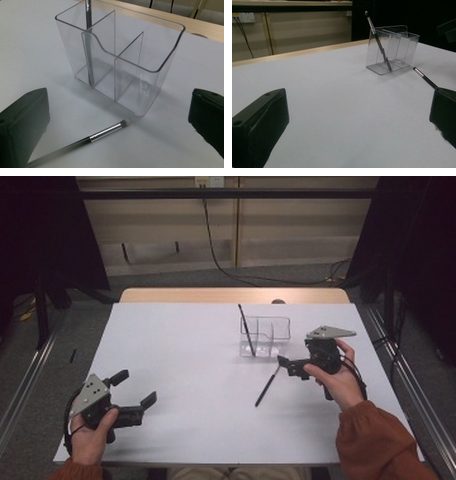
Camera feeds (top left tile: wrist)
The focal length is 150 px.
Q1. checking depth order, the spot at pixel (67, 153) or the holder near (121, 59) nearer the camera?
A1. Going with the holder near (121, 59).

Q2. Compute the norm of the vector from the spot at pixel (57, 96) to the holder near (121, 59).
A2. It's about 4.9 inches.

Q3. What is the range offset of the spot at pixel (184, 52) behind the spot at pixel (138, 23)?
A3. Roughly 3.8 inches farther from the camera.

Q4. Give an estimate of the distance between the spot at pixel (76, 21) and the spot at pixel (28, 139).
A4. That's roughly 6.5 inches.

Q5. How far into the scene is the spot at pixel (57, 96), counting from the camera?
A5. It's 8.7 inches away.

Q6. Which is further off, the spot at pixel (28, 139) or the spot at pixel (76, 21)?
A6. It's the spot at pixel (76, 21).

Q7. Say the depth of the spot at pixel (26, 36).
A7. About 12.6 inches from the camera.

